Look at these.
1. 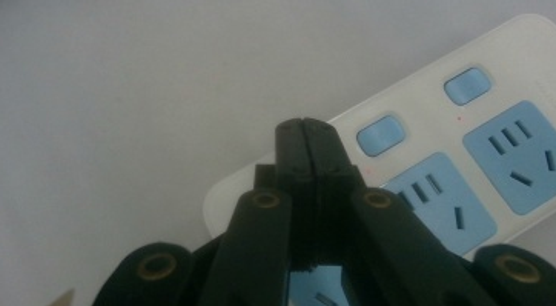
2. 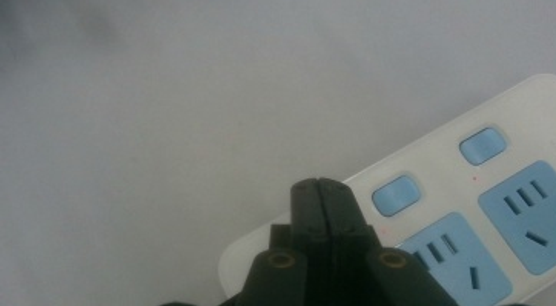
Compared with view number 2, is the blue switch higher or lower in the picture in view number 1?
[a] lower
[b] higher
b

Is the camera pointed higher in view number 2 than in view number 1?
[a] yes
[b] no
a

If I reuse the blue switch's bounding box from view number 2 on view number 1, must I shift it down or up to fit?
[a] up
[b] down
a

